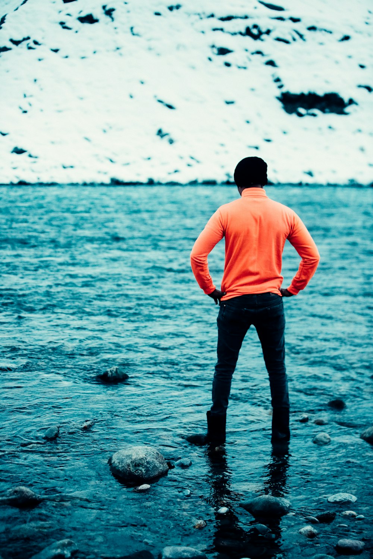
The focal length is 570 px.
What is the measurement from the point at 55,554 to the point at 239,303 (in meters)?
2.15

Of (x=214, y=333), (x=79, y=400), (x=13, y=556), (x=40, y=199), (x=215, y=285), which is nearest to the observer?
(x=13, y=556)

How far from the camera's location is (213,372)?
21.3 ft

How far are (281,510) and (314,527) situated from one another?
24 cm

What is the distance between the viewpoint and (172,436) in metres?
4.84

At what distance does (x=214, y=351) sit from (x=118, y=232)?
11.1 metres

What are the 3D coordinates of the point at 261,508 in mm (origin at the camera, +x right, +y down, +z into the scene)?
(491, 1504, 3738)

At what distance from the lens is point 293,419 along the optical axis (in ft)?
17.8

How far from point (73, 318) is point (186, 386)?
2.94 metres

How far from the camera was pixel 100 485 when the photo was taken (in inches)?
155

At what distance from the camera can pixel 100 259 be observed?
13.5 meters

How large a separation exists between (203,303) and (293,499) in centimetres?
619

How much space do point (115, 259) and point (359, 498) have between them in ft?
33.3

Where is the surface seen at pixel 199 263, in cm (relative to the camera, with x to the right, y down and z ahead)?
(10, -12, 432)

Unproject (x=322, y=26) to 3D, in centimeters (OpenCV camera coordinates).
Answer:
(1676, -3124, 7012)

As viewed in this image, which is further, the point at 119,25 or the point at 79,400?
the point at 119,25

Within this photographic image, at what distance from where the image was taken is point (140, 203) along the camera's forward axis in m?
26.4

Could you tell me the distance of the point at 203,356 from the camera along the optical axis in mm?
7023

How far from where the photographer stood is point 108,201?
26.7 metres

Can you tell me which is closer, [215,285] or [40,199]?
[215,285]

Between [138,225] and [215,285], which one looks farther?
[138,225]

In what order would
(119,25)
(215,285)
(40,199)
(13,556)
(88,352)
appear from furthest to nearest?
1. (119,25)
2. (40,199)
3. (215,285)
4. (88,352)
5. (13,556)

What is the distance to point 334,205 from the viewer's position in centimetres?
2844
